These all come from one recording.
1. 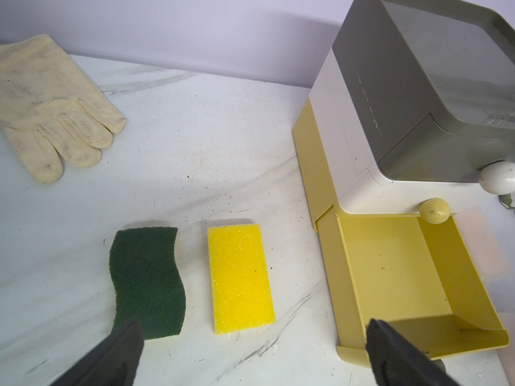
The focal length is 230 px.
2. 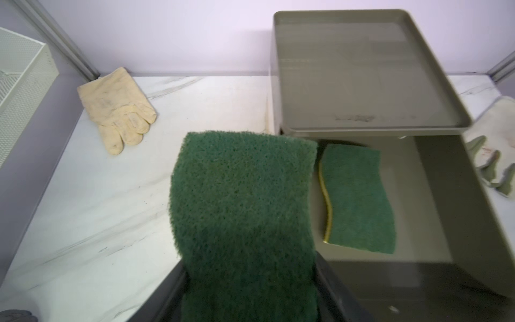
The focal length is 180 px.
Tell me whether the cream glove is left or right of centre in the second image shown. left
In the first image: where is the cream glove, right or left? left
